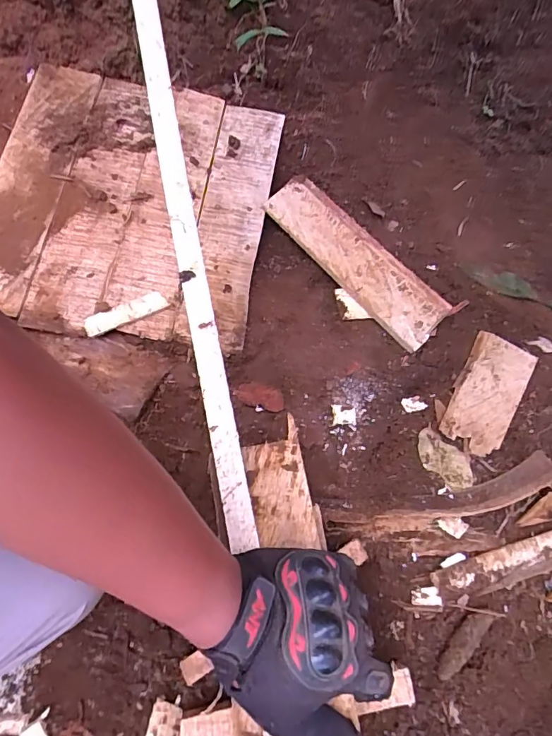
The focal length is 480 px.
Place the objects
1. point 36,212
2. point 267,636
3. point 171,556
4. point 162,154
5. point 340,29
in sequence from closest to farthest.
point 171,556, point 267,636, point 162,154, point 36,212, point 340,29

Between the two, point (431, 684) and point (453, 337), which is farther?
point (453, 337)

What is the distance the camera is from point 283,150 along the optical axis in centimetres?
71.0

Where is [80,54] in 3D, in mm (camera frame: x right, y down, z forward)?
(-289, -462, 705)

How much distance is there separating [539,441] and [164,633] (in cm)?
46.6

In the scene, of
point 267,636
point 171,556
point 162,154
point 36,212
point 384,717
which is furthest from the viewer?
point 36,212

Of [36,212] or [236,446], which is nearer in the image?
[236,446]

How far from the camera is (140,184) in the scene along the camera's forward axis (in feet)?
2.131

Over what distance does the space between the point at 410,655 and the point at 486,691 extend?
2.76 inches

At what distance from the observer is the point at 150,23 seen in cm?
48.3

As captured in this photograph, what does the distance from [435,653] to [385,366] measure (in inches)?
12.07

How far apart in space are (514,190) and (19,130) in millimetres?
706

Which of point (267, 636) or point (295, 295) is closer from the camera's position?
point (267, 636)

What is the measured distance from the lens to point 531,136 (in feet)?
2.324

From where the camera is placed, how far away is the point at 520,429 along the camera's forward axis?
0.575m

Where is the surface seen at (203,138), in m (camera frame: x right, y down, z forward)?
(-0.104, -0.330, 0.687)

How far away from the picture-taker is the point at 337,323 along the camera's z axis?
2.047ft

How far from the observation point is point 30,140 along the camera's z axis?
25.76 inches

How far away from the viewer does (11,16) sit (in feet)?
2.234

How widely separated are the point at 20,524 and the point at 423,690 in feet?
1.290

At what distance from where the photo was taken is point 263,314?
2.021ft

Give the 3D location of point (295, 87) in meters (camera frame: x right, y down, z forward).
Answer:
(0.029, -0.412, 0.702)

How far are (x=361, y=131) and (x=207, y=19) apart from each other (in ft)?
0.888
